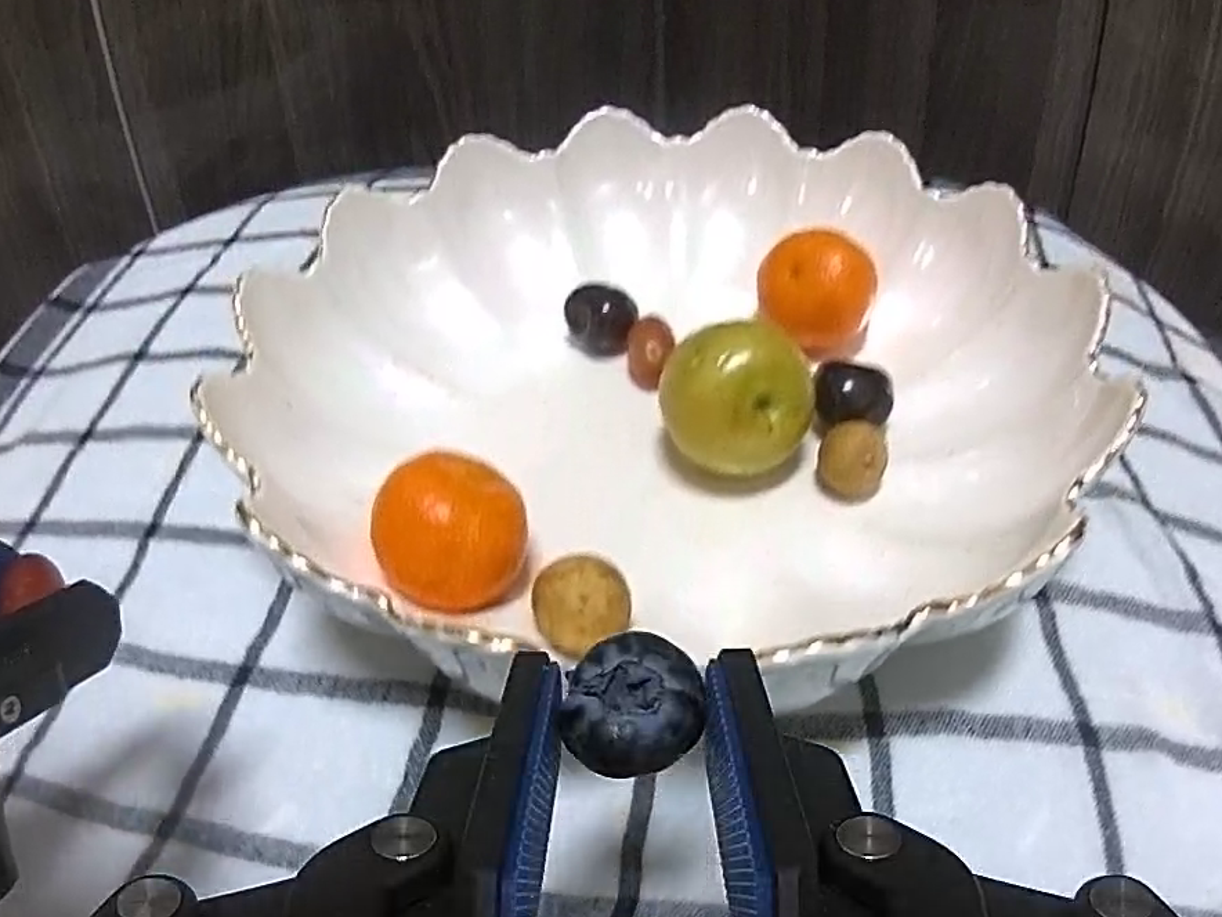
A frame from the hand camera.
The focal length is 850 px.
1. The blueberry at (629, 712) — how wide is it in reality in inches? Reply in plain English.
The breadth of the blueberry at (629, 712) is about 0.8 inches.
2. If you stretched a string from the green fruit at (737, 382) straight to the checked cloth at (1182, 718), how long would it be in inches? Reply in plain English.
As the crow flies, the green fruit at (737, 382) to the checked cloth at (1182, 718) is 6.5 inches.
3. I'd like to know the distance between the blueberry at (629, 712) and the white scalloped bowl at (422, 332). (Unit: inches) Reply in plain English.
Between the blueberry at (629, 712) and the white scalloped bowl at (422, 332), the distance is 9.5 inches.
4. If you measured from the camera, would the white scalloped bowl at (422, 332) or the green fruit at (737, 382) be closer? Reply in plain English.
Of the white scalloped bowl at (422, 332) and the green fruit at (737, 382), the camera is closer to the green fruit.
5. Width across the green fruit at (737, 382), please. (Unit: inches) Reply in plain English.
The real width of the green fruit at (737, 382) is roughly 1.8 inches.
